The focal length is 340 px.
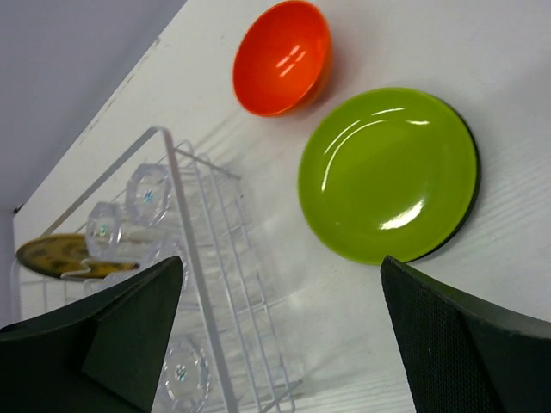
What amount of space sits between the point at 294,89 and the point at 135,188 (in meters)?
0.190

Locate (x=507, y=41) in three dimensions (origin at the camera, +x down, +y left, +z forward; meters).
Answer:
(-0.132, -0.174, 0.259)

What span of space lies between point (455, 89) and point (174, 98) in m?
0.387

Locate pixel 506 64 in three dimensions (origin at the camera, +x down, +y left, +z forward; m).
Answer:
(-0.113, -0.173, 0.258)

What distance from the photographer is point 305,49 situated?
0.343 m

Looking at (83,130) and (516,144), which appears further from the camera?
(83,130)

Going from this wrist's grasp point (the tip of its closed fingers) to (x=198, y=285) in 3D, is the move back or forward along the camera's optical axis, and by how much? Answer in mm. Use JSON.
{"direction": "forward", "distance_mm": 116}

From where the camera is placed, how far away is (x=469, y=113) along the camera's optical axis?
269 mm

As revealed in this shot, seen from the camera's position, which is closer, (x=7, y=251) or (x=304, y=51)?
(x=304, y=51)

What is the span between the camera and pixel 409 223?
0.909 feet

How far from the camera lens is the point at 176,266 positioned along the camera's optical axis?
0.142m

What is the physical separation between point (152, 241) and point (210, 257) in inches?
3.59

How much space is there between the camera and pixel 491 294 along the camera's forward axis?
0.816 feet

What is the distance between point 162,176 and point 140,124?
0.932 ft

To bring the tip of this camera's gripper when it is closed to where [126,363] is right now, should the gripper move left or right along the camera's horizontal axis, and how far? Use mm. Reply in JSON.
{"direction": "left", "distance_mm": 43}

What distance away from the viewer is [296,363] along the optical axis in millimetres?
339

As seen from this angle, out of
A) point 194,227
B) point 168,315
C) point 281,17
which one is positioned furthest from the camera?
point 194,227

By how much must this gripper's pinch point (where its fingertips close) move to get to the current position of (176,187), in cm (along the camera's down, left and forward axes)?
(-3.9, 9.1, 14.4)

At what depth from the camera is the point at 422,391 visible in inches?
4.14

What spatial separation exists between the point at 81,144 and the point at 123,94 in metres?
0.164

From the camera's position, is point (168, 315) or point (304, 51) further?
point (304, 51)

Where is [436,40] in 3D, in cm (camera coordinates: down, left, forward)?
(-14.9, -13.3, 29.0)

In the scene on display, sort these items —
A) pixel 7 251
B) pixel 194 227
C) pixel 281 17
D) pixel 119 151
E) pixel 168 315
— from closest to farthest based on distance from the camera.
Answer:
pixel 168 315
pixel 281 17
pixel 194 227
pixel 119 151
pixel 7 251

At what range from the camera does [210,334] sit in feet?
0.826

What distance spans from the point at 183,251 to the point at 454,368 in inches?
9.77

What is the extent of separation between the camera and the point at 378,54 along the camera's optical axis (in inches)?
12.59

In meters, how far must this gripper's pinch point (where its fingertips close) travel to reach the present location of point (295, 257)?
0.206
